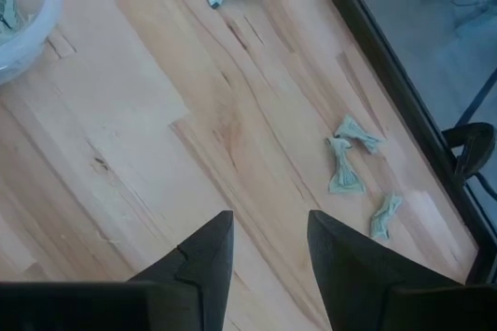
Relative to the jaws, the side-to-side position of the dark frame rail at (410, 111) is 18 cm to the right.
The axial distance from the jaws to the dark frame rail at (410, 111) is 25 cm.
